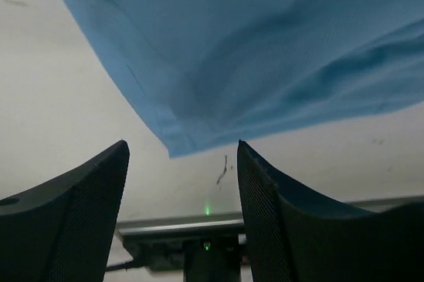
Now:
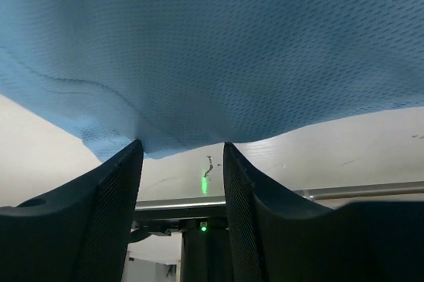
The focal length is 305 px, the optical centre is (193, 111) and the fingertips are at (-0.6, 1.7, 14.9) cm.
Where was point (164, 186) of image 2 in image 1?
[176, 198]
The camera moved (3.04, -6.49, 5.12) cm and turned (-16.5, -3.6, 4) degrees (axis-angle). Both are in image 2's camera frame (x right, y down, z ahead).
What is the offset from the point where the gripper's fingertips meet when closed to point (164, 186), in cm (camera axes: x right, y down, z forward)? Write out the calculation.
Match in image 1: (176, 198)
Lens distortion: small
Without the rotation = (176, 198) rotated by (16.5, 3.6, -4) degrees = (198, 108)
Parallax in y = 108 − 186 = -78 px
Pixels from centre = 108 − 111 = -3 px
Depth = (focal length × move down − pixels from centre × move ahead) ÷ parallax = (305 × (-6.49) − (-3) × 5.12) ÷ (-78) = (-1979.45 − (-15.36)) ÷ (-78) = -1964.09 ÷ (-78) = 25.2 cm
Right of the camera = (x − centre x) × depth ÷ focal length = (164 − 193) × 25.2 ÷ 305 = -2.4 cm
Down from the camera = (y − centre y) × depth ÷ focal length = (186 − 111) × 25.2 ÷ 305 = 6.2 cm
From the fingertips = (right, down, depth) − fingertips = (-2.4, 6.2, 25.2) − (-0.6, 1.7, 14.9) = (-1.8, 4.5, 10.3) cm
Is that point where the fingertips would close? no
